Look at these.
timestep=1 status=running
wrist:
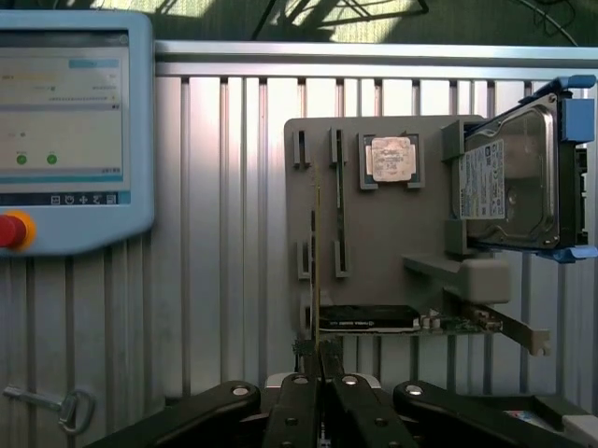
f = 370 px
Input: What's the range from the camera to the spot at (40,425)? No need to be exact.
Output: 0.37 metres
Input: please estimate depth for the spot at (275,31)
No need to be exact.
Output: 1.20 metres
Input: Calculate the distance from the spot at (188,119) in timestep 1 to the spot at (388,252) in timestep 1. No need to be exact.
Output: 0.25 metres
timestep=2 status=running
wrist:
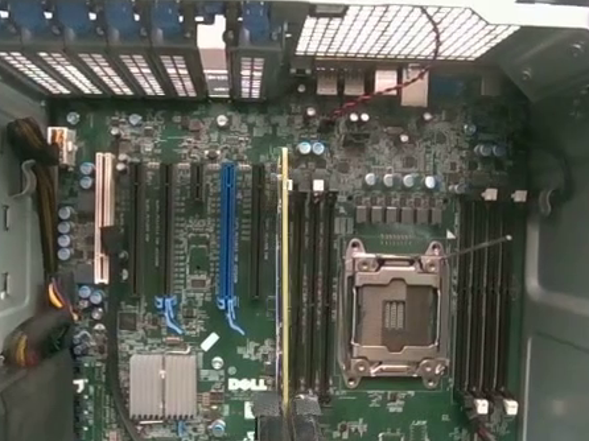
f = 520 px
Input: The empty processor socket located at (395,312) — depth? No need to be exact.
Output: 0.36 metres
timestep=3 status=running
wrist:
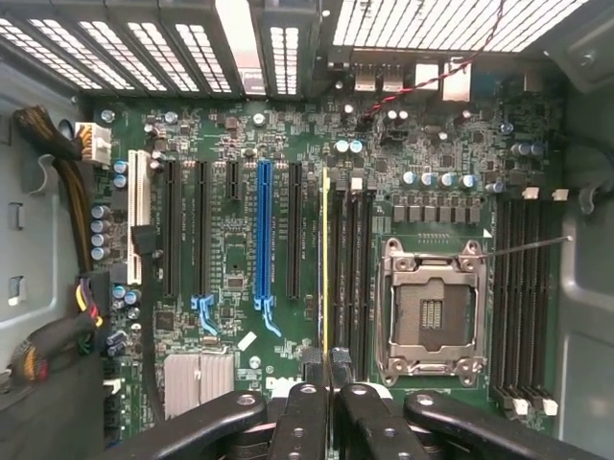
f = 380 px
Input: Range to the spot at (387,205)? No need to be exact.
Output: 0.26 metres
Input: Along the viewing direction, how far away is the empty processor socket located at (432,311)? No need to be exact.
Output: 0.26 metres
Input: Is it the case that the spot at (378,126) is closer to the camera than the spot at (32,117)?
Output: No
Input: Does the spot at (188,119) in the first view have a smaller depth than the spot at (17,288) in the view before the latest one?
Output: No
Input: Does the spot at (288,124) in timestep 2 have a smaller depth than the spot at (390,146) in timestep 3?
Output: No
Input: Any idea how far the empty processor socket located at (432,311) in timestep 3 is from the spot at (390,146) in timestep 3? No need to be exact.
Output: 0.12 metres
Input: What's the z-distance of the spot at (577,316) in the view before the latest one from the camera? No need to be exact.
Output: 0.32 metres
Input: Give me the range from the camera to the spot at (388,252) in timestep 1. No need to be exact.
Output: 0.37 metres
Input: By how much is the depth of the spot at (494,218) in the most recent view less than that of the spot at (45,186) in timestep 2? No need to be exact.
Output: 0.06 metres
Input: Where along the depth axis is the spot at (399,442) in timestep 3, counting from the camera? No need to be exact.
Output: 0.08 metres
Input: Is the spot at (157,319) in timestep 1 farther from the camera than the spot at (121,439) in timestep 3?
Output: Yes
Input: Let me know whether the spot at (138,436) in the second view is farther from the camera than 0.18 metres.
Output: Yes
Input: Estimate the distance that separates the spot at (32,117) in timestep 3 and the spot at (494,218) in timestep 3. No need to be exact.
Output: 0.28 metres
